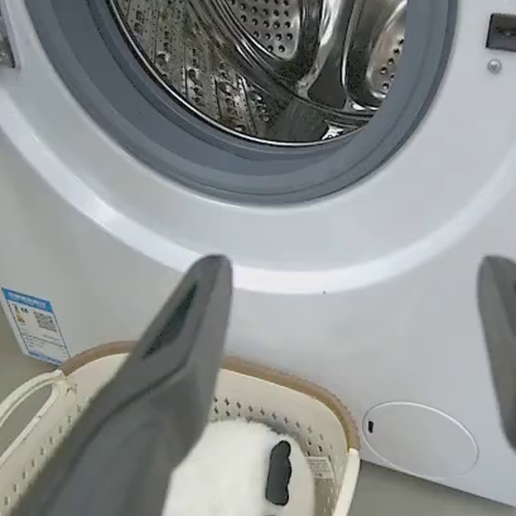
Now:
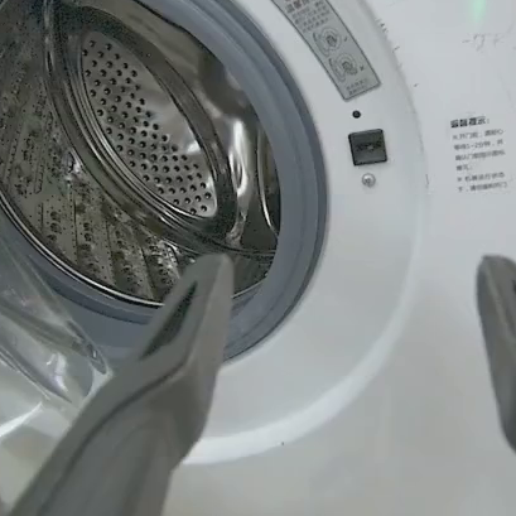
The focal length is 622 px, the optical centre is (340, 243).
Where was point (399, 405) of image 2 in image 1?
[445, 289]
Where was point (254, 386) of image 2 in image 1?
[307, 235]
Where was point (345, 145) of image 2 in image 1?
[483, 24]
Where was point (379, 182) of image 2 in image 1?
[504, 71]
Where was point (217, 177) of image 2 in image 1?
[305, 19]
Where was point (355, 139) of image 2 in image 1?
[496, 20]
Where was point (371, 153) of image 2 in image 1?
[507, 39]
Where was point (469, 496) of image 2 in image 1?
[480, 386]
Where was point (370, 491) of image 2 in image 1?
[390, 357]
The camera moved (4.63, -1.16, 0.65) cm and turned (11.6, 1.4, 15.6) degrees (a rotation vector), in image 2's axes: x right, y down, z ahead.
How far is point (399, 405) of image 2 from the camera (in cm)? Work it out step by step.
In image 1: (445, 289)
Lens distortion: small
Corrected for the turn = (445, 289) rotated by (-11.6, -1.4, -15.6) degrees = (459, 388)
Disparity in x = 459 - 399 = 60 px
Pixels from centre = 459 - 340 = 119 px
Depth = (focal length * move right - pixels from centre * move ahead) / disparity = (622 * 4.63 - 119 * 0.65) / 60 = (2879.86 - 77.35) / 60 = 2802.51 / 60 = 46.7 cm
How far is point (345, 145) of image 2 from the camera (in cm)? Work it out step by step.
In image 1: (483, 24)
Lens distortion: small
Corrected for the turn = (483, 24) rotated by (-11.6, -1.4, -15.6) degrees = (416, 131)
Disparity in x = 416 - 345 = 71 px
Pixels from centre = 416 - 340 = 76 px
Depth = (focal length * move right - pixels from centre * move ahead) / disparity = (622 * 4.63 - 76 * 0.65) / 71 = (2879.86 - 49.4) / 71 = 2830.46 / 71 = 39.9 cm
